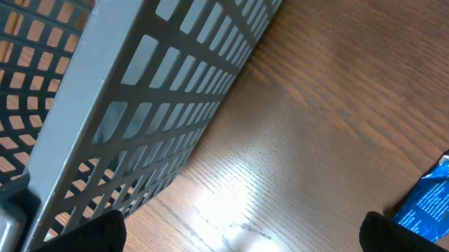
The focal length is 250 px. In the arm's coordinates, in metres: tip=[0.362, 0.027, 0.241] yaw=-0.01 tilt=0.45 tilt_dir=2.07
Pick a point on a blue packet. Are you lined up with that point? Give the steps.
Blue packet: at (443, 202)
Going straight down, the gripper lands at: (282, 149)
Offset right in the picture ≈ 0.183 m
Offset up in the picture ≈ -0.050 m
Picture right, in the arm's axes = (cos(yaw), sin(yaw)) = (cos(-0.01), sin(-0.01)) = (1.000, -0.010)
Picture up, in the arm's axes = (-sin(yaw), cos(yaw)) = (0.010, 1.000)
Move = offset right × picture right + offset up × picture up = 0.183 × (1.000, -0.010) + (-0.050) × (0.010, 1.000) = (0.182, -0.052) m
Target = tip + move = (0.362, 0.027) + (0.182, -0.052) = (0.544, -0.025) m
Distance to move = √(0.182² + (-0.052)²) = 0.189 m
Lined up (within 0.02 m)? 0.189 ≥ 0.02, so no
